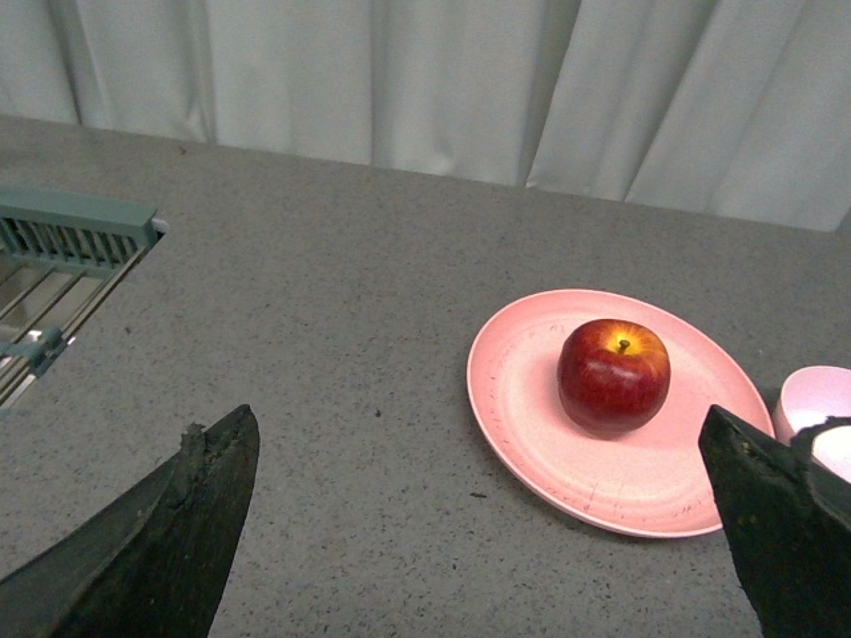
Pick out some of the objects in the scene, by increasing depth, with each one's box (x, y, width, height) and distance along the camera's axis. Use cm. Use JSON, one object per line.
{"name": "red apple", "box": [557, 319, 114, 114], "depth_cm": 35.2}
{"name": "pink plate", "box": [467, 290, 306, 248], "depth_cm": 37.4}
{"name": "pink cup", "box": [773, 366, 78, 116], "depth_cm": 42.3}
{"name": "white curtain", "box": [0, 0, 851, 231], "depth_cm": 57.8}
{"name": "gray dish rack", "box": [0, 185, 165, 231], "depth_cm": 61.2}

